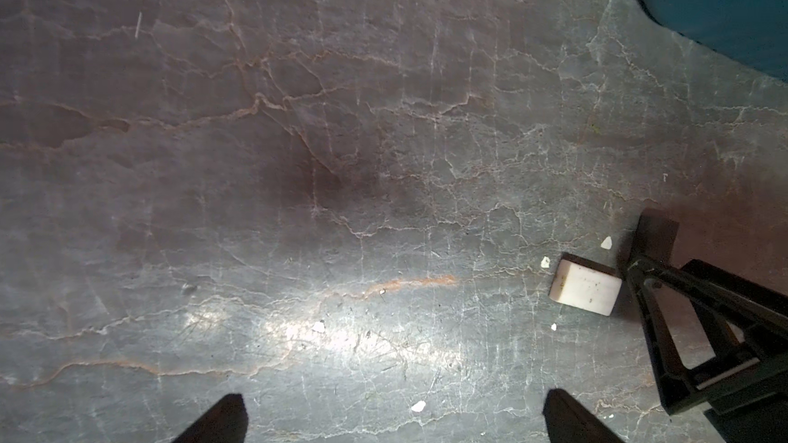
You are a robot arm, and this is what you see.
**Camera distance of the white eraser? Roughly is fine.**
Maybe 19 cm.

